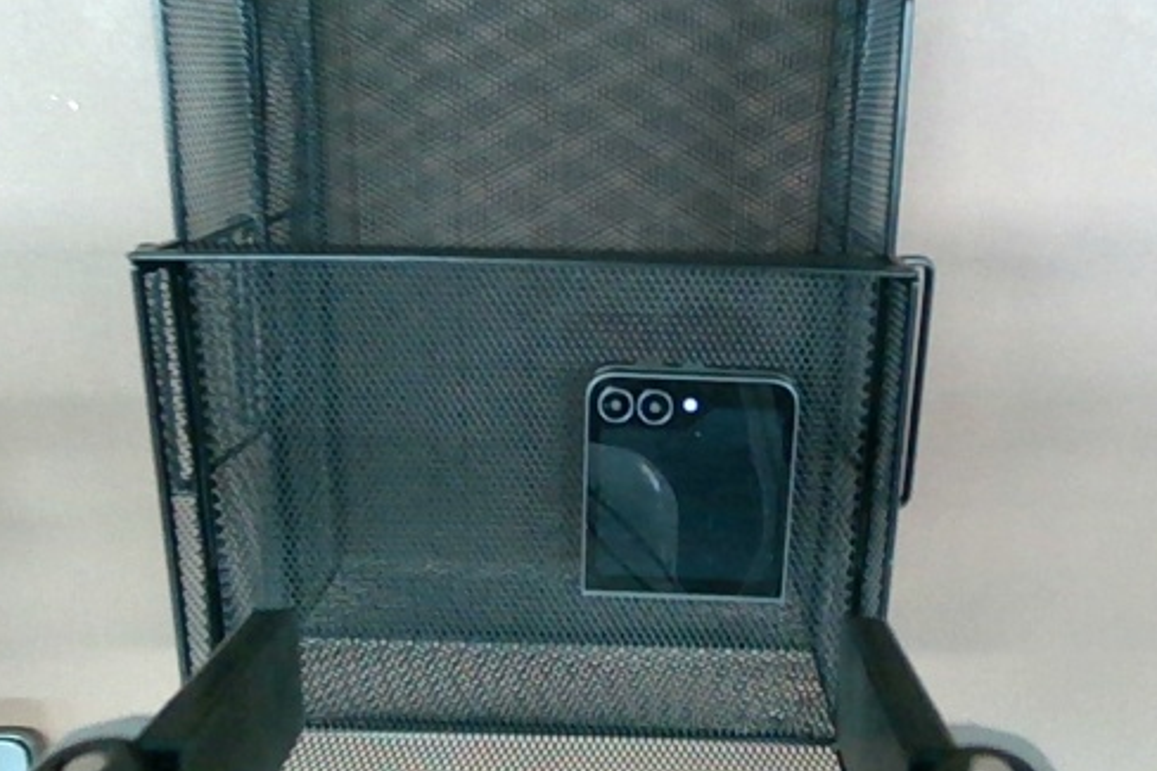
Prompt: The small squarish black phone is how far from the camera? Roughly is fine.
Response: About 31 cm.

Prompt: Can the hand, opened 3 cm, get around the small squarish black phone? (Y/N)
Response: N.

